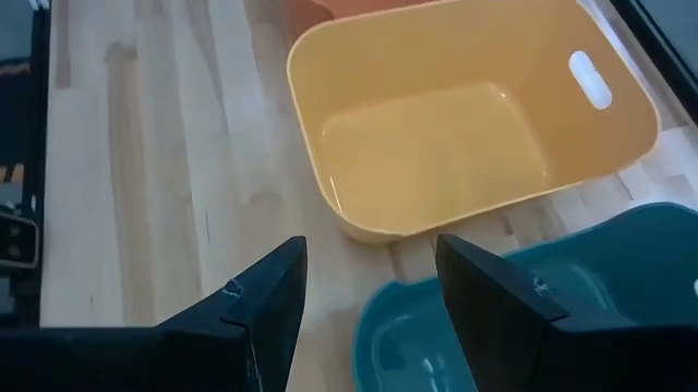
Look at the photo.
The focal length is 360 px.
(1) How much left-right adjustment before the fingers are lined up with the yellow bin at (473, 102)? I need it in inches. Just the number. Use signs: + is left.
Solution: -5.3
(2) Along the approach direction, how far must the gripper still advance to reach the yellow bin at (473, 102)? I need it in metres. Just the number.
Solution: 0.322
